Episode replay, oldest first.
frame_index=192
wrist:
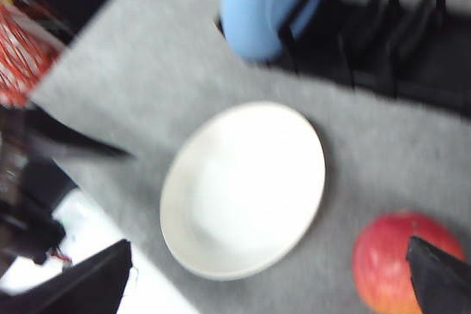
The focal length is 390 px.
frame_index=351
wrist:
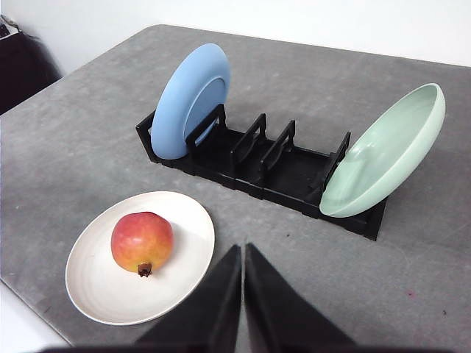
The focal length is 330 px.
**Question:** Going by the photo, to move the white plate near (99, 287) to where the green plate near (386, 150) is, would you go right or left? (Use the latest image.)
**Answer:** right

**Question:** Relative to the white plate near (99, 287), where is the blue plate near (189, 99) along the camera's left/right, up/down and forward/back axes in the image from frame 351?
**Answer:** 4.4 inches right, 9.9 inches up, 1.3 inches forward

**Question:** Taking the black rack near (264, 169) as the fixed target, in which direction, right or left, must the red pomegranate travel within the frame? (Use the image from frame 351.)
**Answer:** right

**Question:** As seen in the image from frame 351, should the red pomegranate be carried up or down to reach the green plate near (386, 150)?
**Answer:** up

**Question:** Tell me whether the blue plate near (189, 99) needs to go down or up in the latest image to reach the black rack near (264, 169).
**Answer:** down

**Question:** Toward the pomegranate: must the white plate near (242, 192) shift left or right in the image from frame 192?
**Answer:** right

